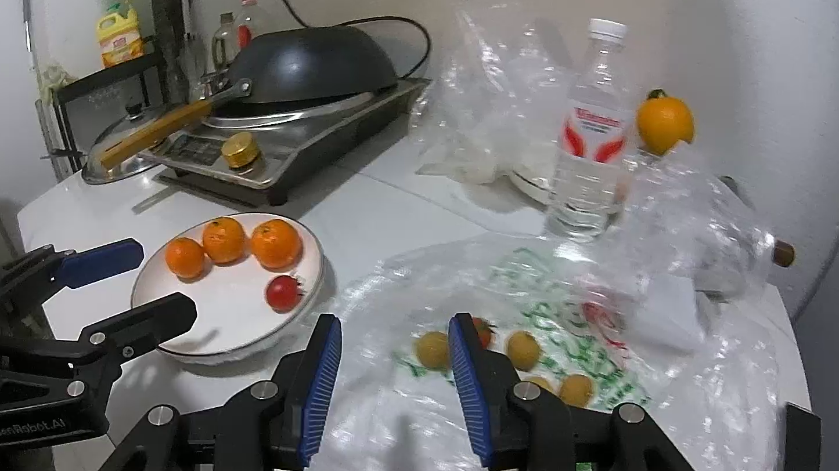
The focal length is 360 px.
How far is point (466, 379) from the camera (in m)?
0.090
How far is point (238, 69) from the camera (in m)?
0.476
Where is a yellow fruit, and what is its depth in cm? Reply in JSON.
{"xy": [665, 120], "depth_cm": 37.5}
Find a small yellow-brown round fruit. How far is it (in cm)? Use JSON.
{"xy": [523, 351], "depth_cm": 22.0}
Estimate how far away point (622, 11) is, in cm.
40.5
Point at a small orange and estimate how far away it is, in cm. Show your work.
Location: (275, 241)
Endpoints: (262, 223), (290, 265)
Size in pixels = sqrt((290 - 262)^2 + (265 - 223)^2) = 50 px
Real size ≈ 4.4 cm
Distance = focal length * real size / size in pixels = 360 * 4.4 / 50 = 31.7 cm
